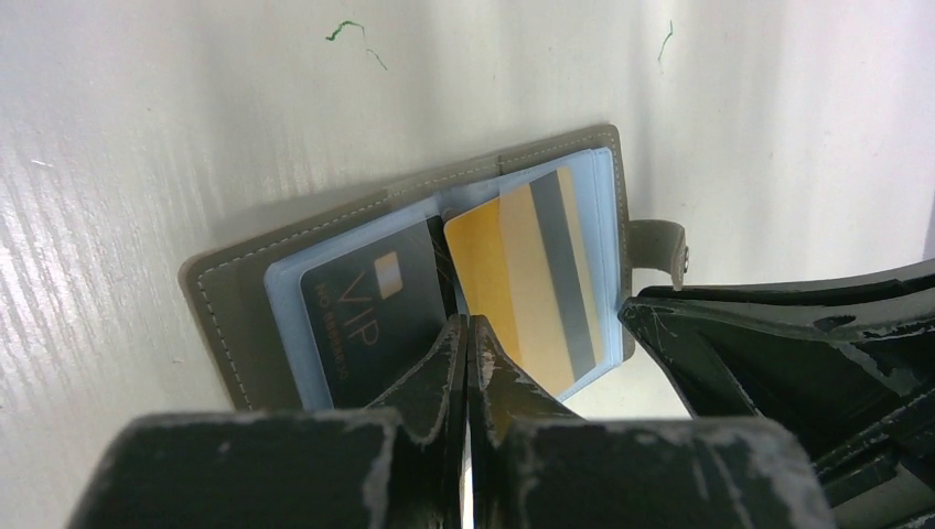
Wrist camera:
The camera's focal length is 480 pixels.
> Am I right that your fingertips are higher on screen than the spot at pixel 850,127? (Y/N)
N.
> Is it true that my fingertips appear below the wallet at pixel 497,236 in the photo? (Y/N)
Y.
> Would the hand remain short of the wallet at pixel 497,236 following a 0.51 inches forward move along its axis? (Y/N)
Y.
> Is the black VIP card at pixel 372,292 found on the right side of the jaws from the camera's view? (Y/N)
N.
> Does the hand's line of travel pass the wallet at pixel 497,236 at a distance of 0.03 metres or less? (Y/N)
Y.
